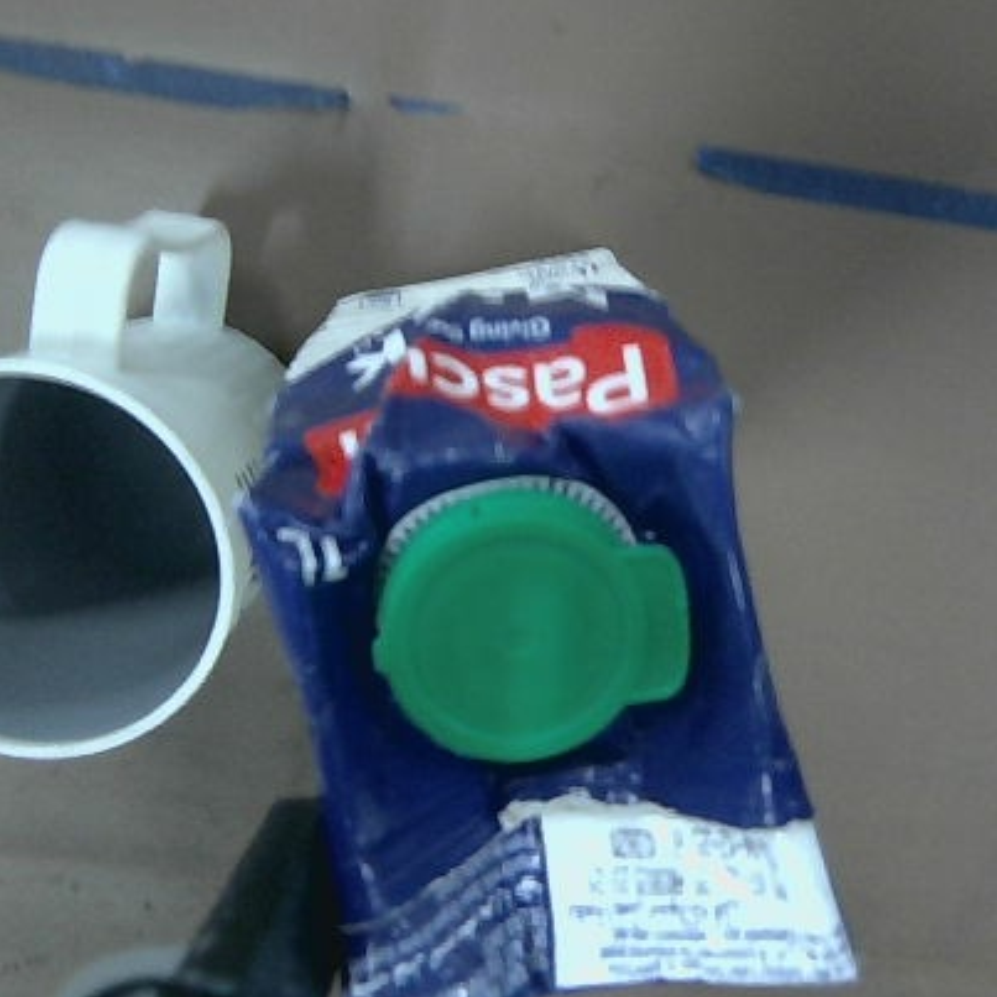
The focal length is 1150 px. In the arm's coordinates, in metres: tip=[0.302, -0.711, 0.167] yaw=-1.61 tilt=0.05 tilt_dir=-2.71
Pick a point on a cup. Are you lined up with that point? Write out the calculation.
Cup: at (35, 567)
Where the gripper would land: (678, 822)
Offset right in the picture ≈ -0.152 m
Offset up in the picture ≈ -0.001 m
Picture right, in the arm's axes = (cos(yaw), sin(yaw)) = (cos(-1.61), sin(-1.61)) = (-0.039, -0.999)
Picture up, in the arm's axes = (-sin(yaw), cos(yaw)) = (0.999, -0.039)
Move = offset right * picture right + offset up * picture up = -0.152 * (-0.039, -0.999) + (-0.001) * (0.999, -0.039) = (0.005, 0.152) m
Goal = tip + move = (0.302, -0.711) + (0.005, 0.152) = (0.307, -0.559) m
Length of the move = sqrt(0.005^2 + 0.152^2) = 0.152 m
Lined up (within 0.02 m)? 0.152 >= 0.02, so no
